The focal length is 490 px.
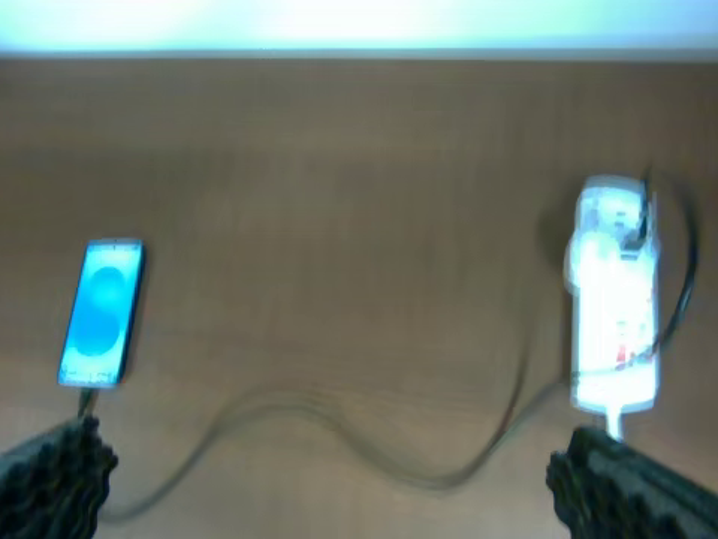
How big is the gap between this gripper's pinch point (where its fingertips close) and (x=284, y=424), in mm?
401

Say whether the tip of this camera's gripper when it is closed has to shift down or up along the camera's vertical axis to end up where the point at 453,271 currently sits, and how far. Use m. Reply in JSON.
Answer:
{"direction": "up", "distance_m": 0.032}

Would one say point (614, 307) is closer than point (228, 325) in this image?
Yes

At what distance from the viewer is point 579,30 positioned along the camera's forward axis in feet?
1.795

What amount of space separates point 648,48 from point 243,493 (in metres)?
0.646

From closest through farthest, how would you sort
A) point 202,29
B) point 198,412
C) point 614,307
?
point 614,307 → point 198,412 → point 202,29

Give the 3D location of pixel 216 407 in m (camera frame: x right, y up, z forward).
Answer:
(-0.145, -0.140, 0.485)

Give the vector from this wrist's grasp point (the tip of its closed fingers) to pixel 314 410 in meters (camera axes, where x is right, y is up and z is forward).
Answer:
(-0.039, -0.104, 0.379)

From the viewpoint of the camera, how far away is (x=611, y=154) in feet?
1.738

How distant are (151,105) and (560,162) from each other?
0.508m

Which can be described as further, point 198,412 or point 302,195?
point 302,195

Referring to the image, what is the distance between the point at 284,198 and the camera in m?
0.555

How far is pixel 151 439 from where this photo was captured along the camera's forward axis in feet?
1.579

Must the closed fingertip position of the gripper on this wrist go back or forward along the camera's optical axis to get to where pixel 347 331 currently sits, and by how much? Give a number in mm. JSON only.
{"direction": "forward", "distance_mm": 402}

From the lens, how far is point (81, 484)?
0.084m

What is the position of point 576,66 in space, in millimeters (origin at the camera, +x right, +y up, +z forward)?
(251, 235, 570)

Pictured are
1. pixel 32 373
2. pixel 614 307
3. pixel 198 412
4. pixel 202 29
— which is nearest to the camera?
pixel 614 307

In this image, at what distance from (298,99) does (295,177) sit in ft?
0.361

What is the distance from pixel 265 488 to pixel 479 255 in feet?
1.024

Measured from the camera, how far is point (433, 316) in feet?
1.615

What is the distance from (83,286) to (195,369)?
0.171 meters

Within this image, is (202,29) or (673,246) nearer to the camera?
(673,246)

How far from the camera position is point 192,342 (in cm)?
51.1

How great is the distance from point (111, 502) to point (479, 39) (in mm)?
641

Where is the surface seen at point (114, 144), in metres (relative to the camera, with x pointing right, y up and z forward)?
(-0.316, 0.162, 0.610)

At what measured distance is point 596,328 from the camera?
44.8cm

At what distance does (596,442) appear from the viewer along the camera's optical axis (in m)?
0.087
